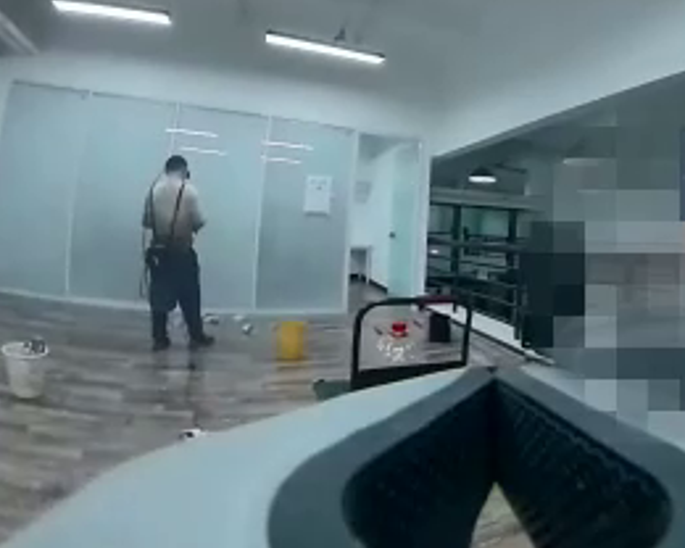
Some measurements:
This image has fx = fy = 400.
From the viewpoint of this photo, the spot at pixel <156, 364> is 3.33 m away.
In this image, the depth of the spot at pixel <573, 69> is roughly 2.83 m.
The distance between the lens and the spot at pixel <188, 22> is 4.70 m.
The spot at pixel <272, 351> sits 3.89 m from the camera.
Between the spot at pixel <188, 22> and the spot at pixel <573, 69>, the distance is 4.79 m.
The distance from the camera to the spot at pixel <515, 125> is 3.80 m.
Along the camera's viewing axis, the spot at pixel <446, 151> is 5.32 m out.
